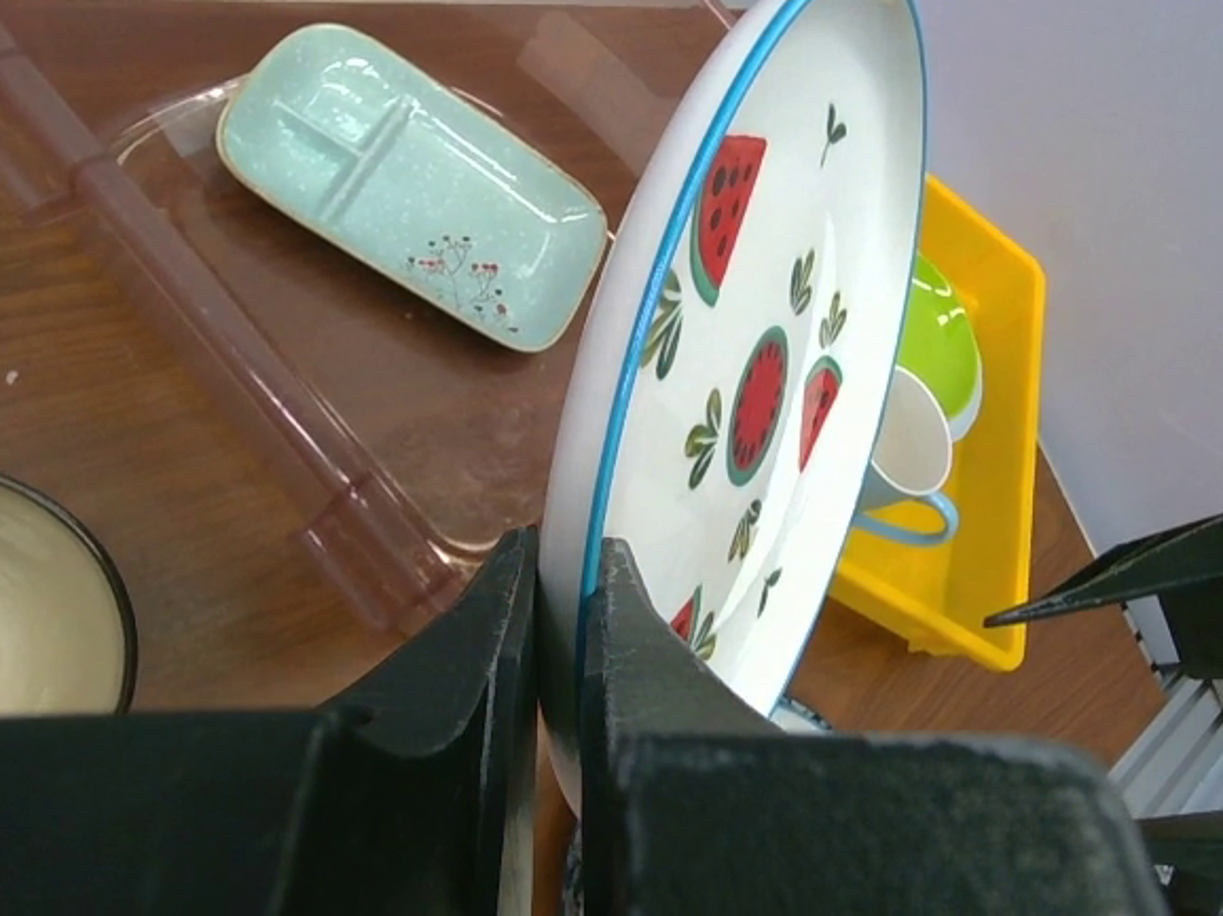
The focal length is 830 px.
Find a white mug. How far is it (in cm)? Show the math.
Position in the image: (913, 449)
Edge pixels: (900, 540), (937, 403)
Apparent size = √((937 - 900)² + (540 - 403)²) = 142 px
True size ≈ 9.2 cm
Distance = focal length · true size / apparent size = 830 · 9.2 / 142 = 53.8 cm
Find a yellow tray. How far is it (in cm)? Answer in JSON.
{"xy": [927, 582], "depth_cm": 60.1}
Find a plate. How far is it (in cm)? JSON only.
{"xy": [743, 322], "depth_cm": 18.7}
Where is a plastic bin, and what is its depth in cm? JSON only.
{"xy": [108, 17], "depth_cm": 44.5}
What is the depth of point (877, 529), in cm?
53.8
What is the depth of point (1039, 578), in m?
0.67
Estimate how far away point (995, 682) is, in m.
0.61
